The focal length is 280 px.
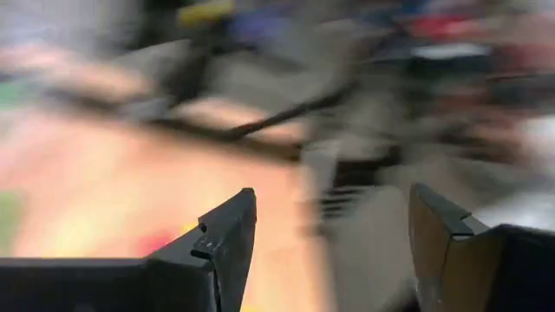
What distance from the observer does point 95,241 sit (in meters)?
0.44

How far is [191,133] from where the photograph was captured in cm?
70.5

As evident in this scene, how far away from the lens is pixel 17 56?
2.119ft

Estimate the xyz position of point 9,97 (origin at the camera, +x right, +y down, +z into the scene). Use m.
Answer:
(-0.544, -0.123, 0.559)

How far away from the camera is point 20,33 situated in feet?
2.30

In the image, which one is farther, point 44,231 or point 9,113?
point 9,113

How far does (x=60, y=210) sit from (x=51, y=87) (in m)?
0.33

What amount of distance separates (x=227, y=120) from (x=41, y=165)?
0.43m

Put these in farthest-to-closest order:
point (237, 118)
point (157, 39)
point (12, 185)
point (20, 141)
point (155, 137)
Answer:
point (237, 118) → point (155, 137) → point (20, 141) → point (12, 185) → point (157, 39)

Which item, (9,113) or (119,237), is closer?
(119,237)

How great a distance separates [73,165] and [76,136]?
79 mm

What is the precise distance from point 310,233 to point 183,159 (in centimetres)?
33.5

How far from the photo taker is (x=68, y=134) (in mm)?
558

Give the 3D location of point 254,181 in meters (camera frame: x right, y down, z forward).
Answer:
(-0.061, 0.055, 0.678)

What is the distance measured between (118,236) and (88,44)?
616 millimetres

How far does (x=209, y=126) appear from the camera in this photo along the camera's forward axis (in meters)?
0.75

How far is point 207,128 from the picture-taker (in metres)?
0.74

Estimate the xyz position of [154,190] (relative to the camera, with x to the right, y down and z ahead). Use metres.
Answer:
(-0.246, 0.062, 0.551)

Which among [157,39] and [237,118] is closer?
[157,39]

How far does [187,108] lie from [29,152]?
1.160 feet

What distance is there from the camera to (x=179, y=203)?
0.55 m

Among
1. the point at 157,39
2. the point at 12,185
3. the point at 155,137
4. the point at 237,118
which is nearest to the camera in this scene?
the point at 157,39

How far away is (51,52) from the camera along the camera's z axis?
2.297ft
